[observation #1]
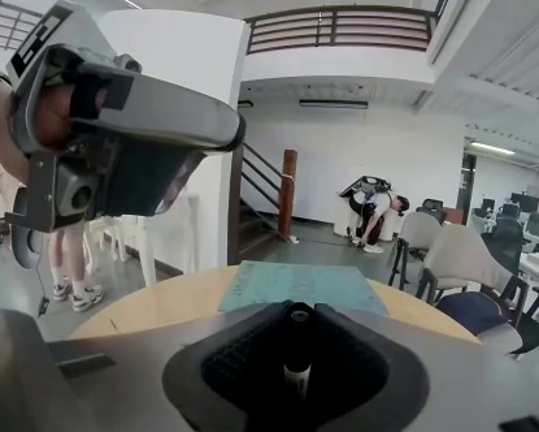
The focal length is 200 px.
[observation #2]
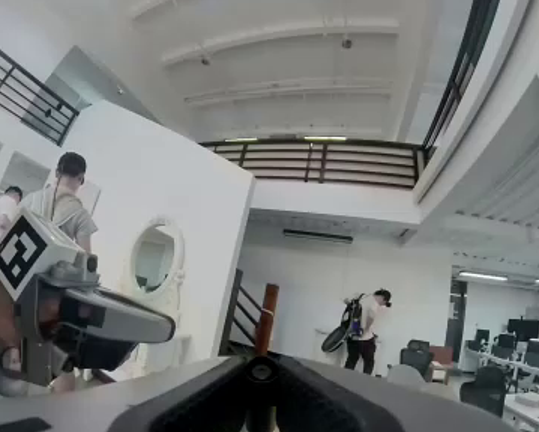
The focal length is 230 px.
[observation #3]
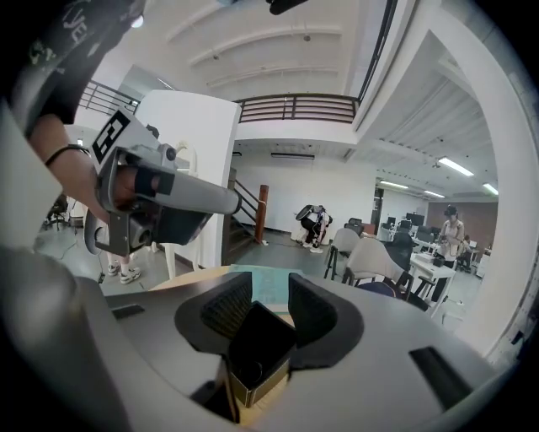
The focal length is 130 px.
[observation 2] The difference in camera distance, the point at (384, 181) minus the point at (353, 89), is -6.6 ft.
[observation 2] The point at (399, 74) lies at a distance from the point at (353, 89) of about 4.4 ft.
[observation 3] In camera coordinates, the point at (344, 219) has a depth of 11.1 ft.
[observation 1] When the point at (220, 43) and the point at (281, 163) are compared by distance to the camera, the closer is the point at (220, 43).
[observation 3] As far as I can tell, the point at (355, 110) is 7.0 ft from the camera.
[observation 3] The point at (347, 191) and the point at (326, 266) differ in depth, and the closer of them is the point at (326, 266).
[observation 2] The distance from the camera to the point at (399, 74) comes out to 13.3 ft.
